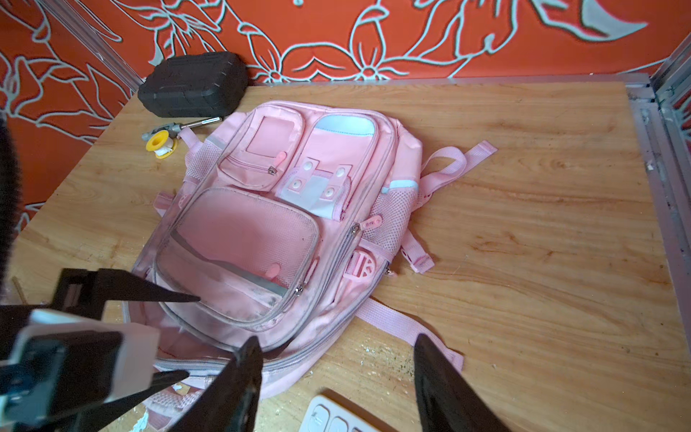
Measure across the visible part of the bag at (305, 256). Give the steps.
Actual size ≈ 37.2 cm
Endpoints: (284, 389), (329, 107)
Size in pixels = √((329 − 284)² + (389 − 107)²) = 286 px
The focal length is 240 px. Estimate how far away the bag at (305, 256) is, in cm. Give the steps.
Depth = focal length × actual size / size in pixels = 240 × 37.2 / 286 = 31.2 cm
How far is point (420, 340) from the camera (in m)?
0.090
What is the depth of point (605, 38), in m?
0.355
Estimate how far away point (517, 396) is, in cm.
23.5
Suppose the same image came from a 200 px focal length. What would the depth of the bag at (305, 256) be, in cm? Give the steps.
Depth = focal length × actual size / size in pixels = 200 × 37.2 / 286 = 26.0 cm
